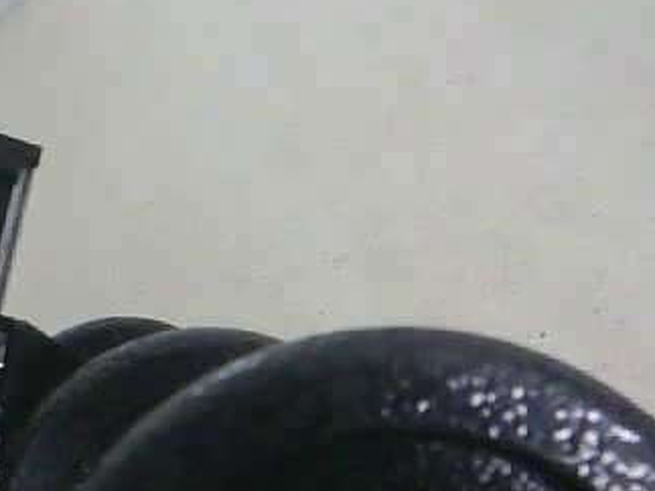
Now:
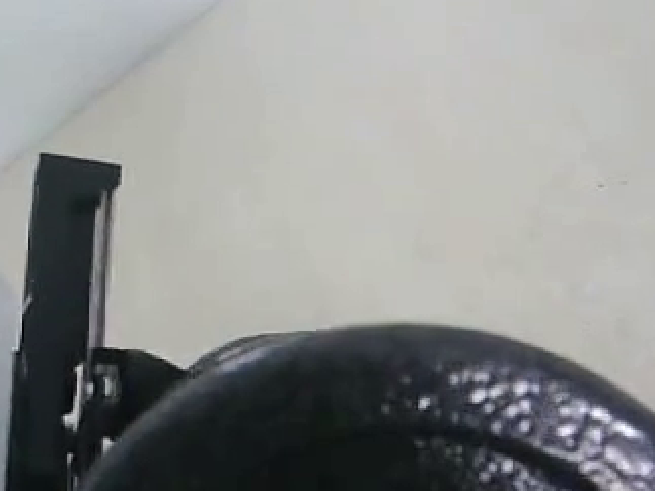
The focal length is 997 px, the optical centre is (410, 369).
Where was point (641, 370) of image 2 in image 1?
[450, 283]
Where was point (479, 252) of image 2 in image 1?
[319, 194]
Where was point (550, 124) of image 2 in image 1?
[385, 80]
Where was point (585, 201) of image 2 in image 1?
[411, 145]
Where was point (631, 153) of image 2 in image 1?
[452, 101]
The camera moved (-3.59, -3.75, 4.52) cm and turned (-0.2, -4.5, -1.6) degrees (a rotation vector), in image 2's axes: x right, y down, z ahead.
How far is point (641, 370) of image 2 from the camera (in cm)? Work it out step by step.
In image 1: (450, 283)
Lens distortion: small
Corrected for the turn = (450, 283) rotated by (0.2, 4.5, 1.6) degrees = (531, 281)
Disparity in x = 531 - 641 = -110 px
Pixels from centre = 531 - 410 = 121 px
Depth = (focal length · move right - pixels from centre · move ahead) / disparity = (997 · (-3.59) - 121 · 4.52) / (-110) = (-3579.23 - 546.92) / (-110) = -4126.15 / (-110) = 37.5 cm
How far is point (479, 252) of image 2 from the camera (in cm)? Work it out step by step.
In image 1: (319, 194)
Lens distortion: small
Corrected for the turn = (319, 194) rotated by (0.2, 4.5, 1.6) degrees = (402, 190)
Disparity in x = 402 - 479 = -77 px
Pixels from centre = 402 - 410 = -8 px
Depth = (focal length · move right - pixels from centre · move ahead) / disparity = (997 · (-3.59) - (-8) · 4.52) / (-77) = (-3579.23 - (-36.16)) / (-77) = -3543.07 / (-77) = 46.0 cm
